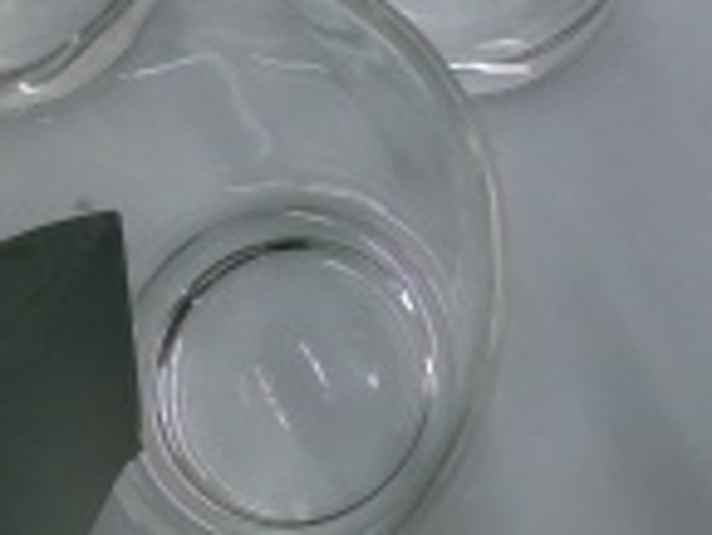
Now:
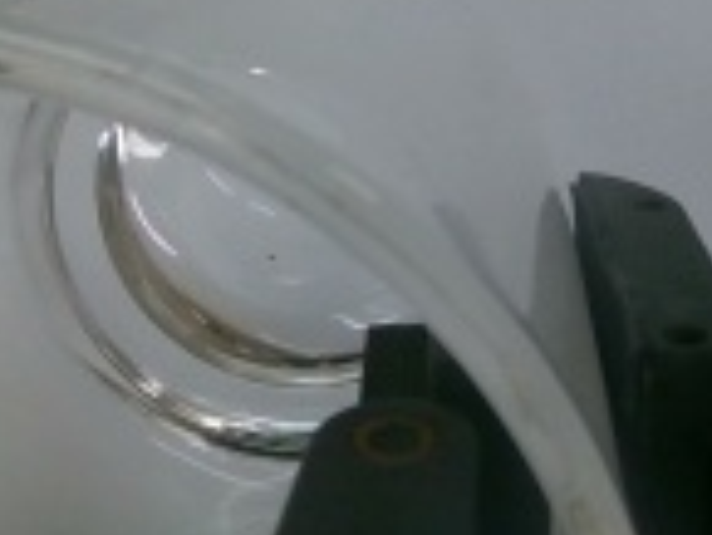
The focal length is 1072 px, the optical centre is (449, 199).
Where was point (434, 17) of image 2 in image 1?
out of view
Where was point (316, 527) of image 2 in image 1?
on the gripper
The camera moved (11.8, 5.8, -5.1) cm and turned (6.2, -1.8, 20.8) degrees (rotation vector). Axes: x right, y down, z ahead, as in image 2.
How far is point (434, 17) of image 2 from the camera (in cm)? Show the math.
Same point in image 1: out of view, so can't triangulate
Estimated depth ≈ 21.3 cm
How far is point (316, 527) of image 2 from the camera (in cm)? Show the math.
Same point in image 1: it moves with the camera, so can't triangulate
Estimated depth ≈ 6.3 cm
